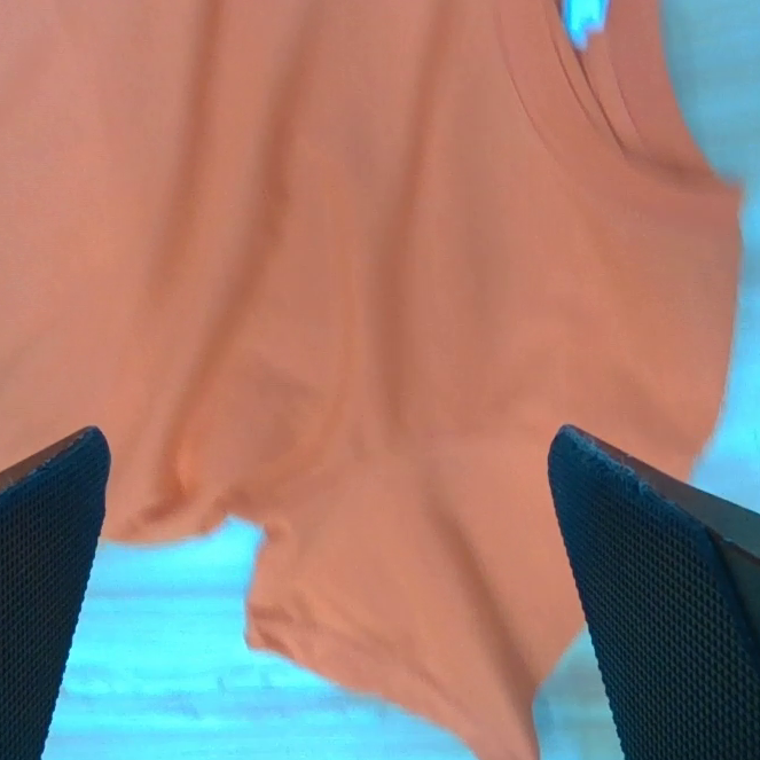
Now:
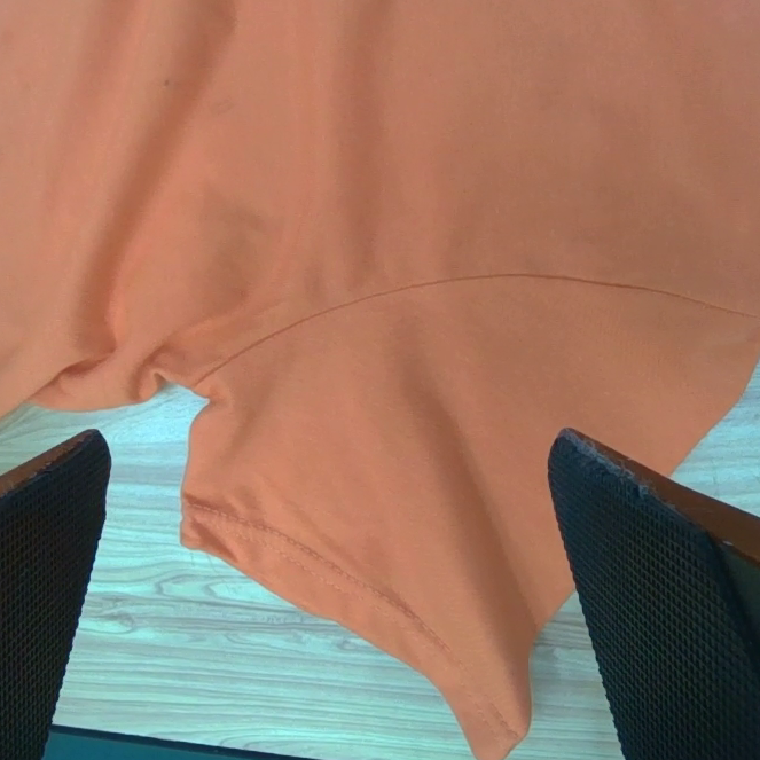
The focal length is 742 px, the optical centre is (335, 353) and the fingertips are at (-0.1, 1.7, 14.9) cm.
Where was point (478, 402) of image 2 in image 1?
[485, 524]
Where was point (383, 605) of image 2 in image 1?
[414, 680]
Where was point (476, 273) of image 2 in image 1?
[483, 431]
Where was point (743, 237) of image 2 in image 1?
[670, 404]
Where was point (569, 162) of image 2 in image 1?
[547, 351]
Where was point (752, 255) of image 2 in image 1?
[677, 416]
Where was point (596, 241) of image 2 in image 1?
[570, 406]
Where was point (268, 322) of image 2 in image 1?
[318, 471]
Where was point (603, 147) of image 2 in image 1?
[570, 340]
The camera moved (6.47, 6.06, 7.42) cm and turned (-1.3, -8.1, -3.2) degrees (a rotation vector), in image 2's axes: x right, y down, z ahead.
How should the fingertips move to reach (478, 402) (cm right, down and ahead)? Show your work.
In image 1: (485, 524)
Lens distortion: small
With the camera's turn undone = (485, 524) rotated by (1.3, 8.1, 3.2) degrees = (587, 524)
Disparity in y = 524 - 402 = 122 px
Pixels from centre = 524 - 353 = 171 px
Depth = (focal length * move down - pixels from centre * move ahead) / disparity = (742 * 6.06 - 171 * 7.42) / 122 = (4496.52 - 1268.82) / 122 = 3227.7 / 122 = 26.5 cm
Right of the camera = (x - centre x) * depth / focal length = (478 - 335) * 26.5 / 742 = 5.1 cm
Down from the camera = (y - centre y) * depth / focal length = (402 - 353) * 26.5 / 742 = 1.8 cm
Offset = (right, down, depth) - fingertips = (5.1, 1.8, 26.5) - (-0.1, 1.7, 14.9) = (5.2, 0.1, 11.6) cm
Would the fingertips close on that exact spot? no
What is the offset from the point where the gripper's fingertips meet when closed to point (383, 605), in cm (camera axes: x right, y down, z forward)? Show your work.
In image 1: (414, 680)
Lens distortion: small
With the camera's turn undone = (414, 680) rotated by (1.3, 8.1, 3.2) degrees = (503, 674)
Disparity in x = 503 - 383 = 120 px
Pixels from centre = 503 - 335 = 168 px
Depth = (focal length * move right - pixels from centre * move ahead) / disparity = (742 * 6.47 - 168 * 7.42) / 120 = (4800.74 - 1246.56) / 120 = 3554.18 / 120 = 29.6 cm
Right of the camera = (x - centre x) * depth / focal length = (383 - 335) * 29.6 / 742 = 1.9 cm
Down from the camera = (y - centre y) * depth / focal length = (605 - 353) * 29.6 / 742 = 10.1 cm
Offset = (right, down, depth) - fingertips = (1.9, 10.1, 29.6) - (-0.1, 1.7, 14.9) = (2.0, 8.4, 14.7) cm
Would the fingertips close on that exact spot? no
